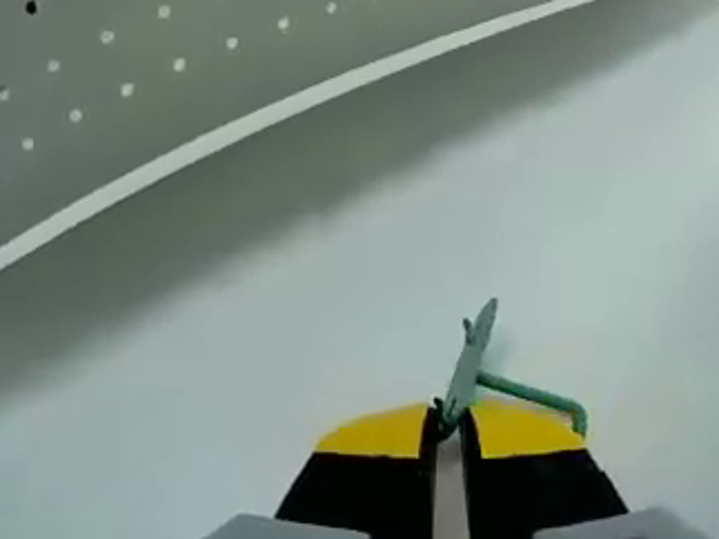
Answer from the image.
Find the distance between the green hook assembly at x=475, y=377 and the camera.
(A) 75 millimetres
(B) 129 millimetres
B
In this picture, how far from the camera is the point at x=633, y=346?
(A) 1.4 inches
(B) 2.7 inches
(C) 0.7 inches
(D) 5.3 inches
D
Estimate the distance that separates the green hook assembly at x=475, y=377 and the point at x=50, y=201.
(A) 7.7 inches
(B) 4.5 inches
A
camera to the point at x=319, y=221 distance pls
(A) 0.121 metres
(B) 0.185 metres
B
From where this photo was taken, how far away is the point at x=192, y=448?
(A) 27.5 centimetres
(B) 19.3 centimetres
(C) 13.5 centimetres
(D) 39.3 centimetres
C
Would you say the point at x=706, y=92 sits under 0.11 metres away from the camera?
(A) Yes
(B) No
B
